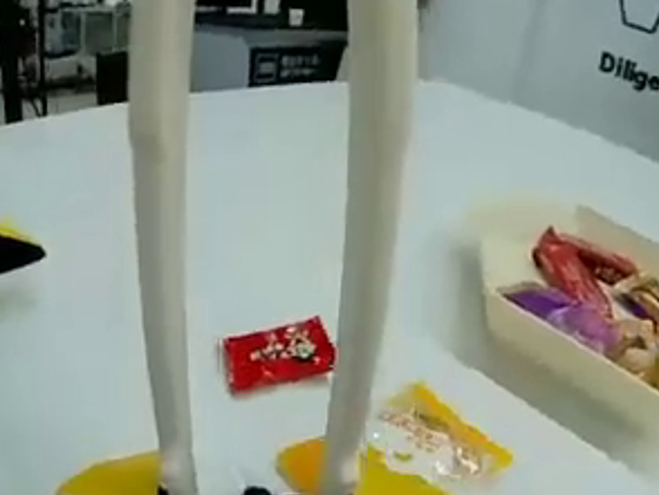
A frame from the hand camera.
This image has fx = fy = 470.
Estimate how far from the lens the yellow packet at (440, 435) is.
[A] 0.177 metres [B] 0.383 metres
[A]
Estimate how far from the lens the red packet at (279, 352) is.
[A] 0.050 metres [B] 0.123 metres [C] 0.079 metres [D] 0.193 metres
[D]
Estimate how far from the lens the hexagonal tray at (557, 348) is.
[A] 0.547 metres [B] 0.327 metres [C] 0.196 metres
[C]
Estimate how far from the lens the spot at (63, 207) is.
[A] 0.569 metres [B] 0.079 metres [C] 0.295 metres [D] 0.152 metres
[C]
